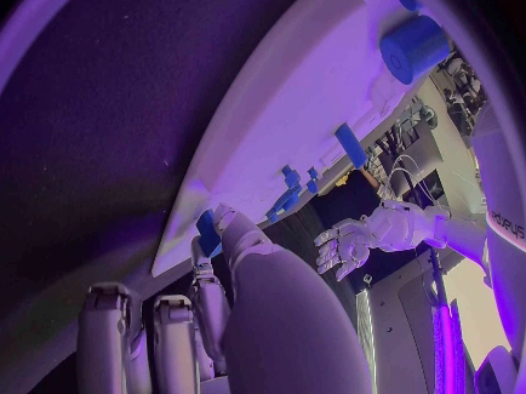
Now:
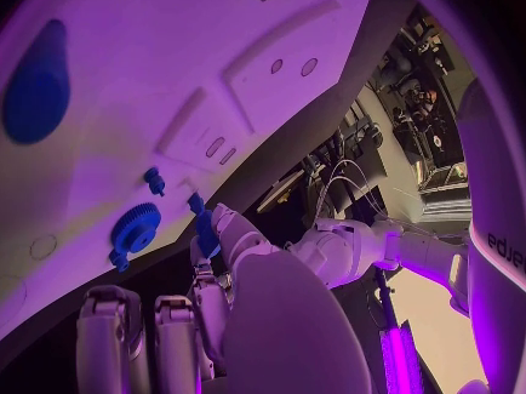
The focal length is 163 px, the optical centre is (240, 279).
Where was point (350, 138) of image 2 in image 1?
[406, 122]
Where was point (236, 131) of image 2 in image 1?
[342, 148]
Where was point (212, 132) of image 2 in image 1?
[335, 152]
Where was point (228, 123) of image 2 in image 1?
[341, 146]
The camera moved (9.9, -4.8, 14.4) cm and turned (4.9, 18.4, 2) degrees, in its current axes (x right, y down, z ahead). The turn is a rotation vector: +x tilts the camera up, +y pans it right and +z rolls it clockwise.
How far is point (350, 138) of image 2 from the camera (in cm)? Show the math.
In image 1: (406, 122)
Lens distortion: too large to triangulate
Depth ~ 93.4 cm
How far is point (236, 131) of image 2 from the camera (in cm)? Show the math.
In image 1: (342, 148)
Lens distortion: too large to triangulate
Depth ~ 14.7 cm
